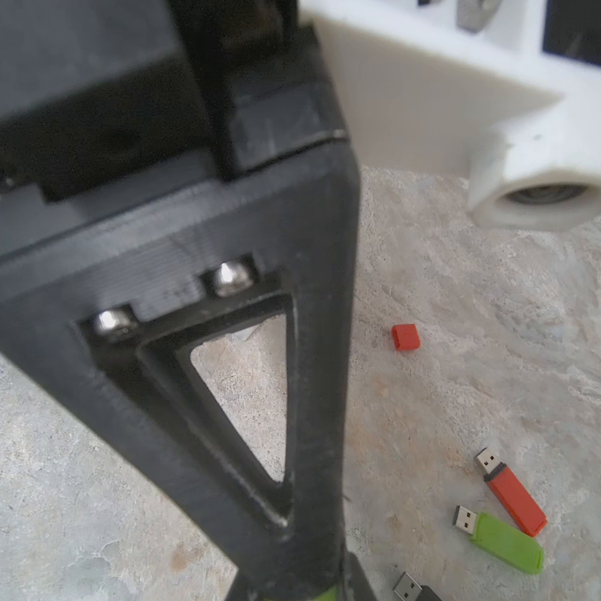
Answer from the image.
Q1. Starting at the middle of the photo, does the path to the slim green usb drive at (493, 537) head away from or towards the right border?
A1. towards

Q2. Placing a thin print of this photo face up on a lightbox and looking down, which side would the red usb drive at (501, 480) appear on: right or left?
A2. right

